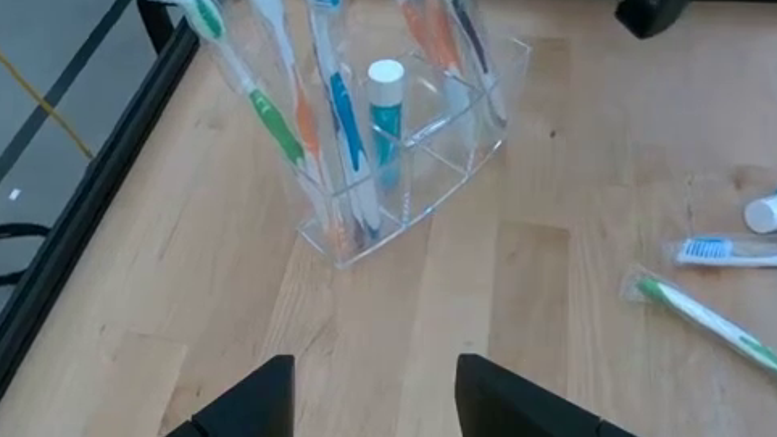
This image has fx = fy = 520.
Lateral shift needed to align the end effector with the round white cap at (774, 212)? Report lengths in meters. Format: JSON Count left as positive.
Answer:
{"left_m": -0.274}
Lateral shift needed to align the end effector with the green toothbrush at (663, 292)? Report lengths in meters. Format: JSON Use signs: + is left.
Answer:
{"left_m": -0.199}
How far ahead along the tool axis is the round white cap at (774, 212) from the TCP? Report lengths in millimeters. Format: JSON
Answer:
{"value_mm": 227}
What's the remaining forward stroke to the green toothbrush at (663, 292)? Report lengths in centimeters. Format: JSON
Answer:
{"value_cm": 20.3}
